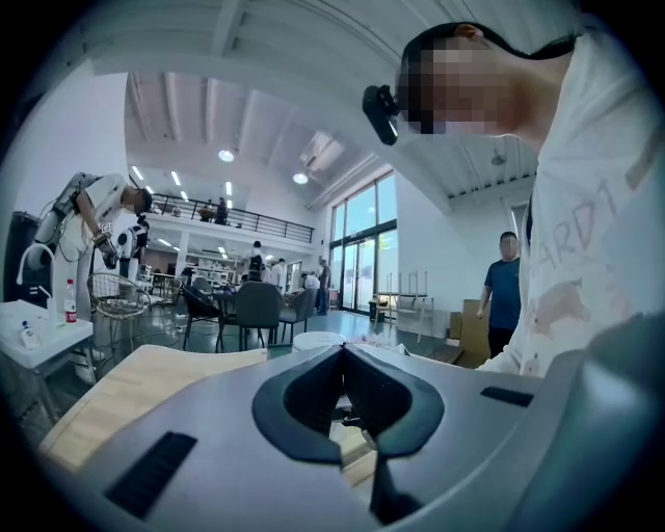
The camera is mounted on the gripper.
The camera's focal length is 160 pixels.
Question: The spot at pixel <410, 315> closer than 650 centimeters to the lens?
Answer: yes

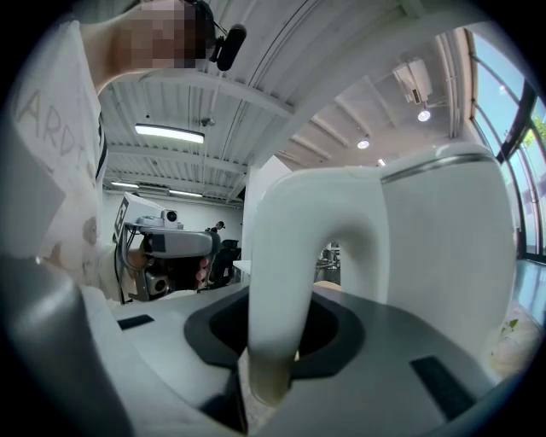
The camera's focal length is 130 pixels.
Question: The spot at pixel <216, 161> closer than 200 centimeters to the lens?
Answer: no

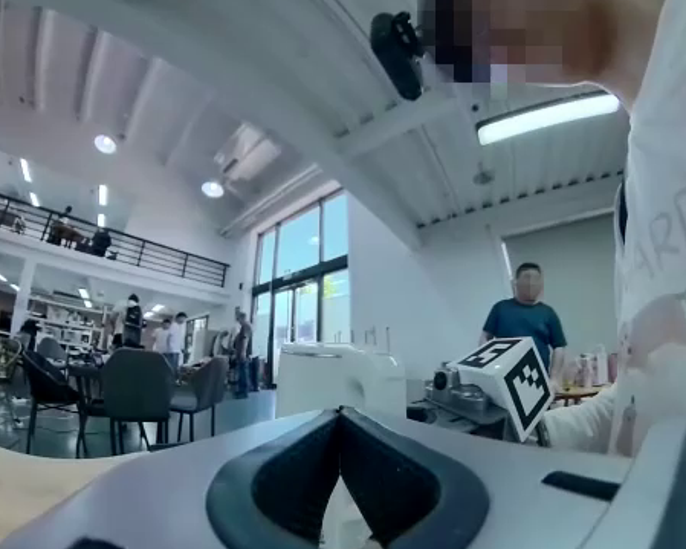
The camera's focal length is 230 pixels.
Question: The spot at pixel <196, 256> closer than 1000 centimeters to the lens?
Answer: yes

